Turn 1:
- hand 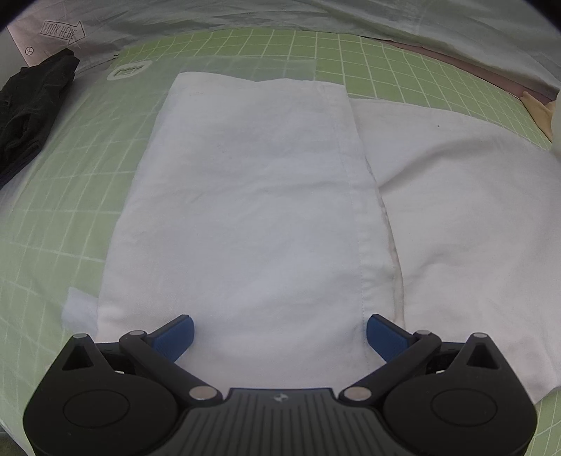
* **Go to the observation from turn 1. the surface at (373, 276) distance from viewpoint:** 6.0 in.
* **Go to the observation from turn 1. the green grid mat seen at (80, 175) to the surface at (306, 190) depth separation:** 2.0 in.
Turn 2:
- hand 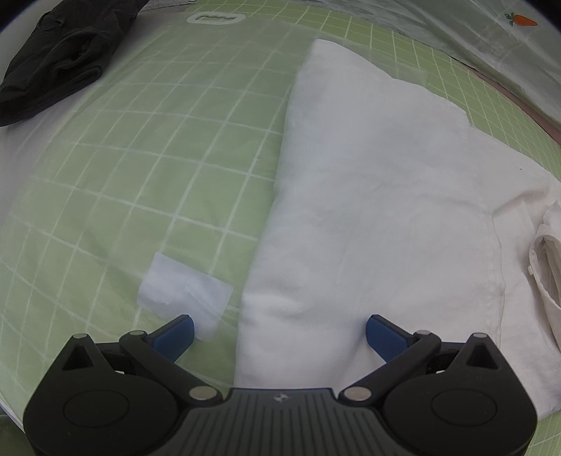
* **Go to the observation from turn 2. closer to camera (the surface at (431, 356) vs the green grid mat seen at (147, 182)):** The surface at (431, 356).
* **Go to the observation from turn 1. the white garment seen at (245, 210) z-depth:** 6.5 in.
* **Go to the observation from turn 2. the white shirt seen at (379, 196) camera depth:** 5.7 in.
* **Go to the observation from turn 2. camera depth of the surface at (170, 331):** 4.3 in.
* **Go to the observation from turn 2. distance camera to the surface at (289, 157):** 5.7 in.
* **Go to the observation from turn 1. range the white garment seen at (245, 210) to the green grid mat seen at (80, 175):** 8.7 in.
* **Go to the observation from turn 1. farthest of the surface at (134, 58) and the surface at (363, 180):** The surface at (134, 58).
